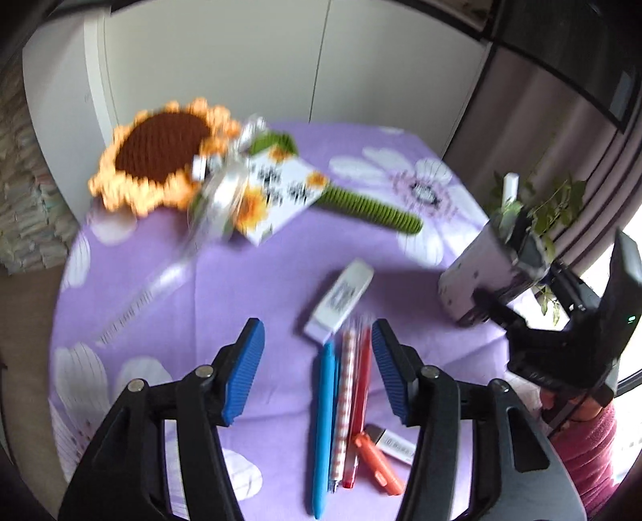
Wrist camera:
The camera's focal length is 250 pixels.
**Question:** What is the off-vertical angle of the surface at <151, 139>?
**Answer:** 61°

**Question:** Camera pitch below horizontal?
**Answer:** 54°

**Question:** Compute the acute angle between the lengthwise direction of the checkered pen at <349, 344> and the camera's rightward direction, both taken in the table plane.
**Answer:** 84°

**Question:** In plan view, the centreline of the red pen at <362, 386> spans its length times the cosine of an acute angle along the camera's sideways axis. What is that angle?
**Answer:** 83°

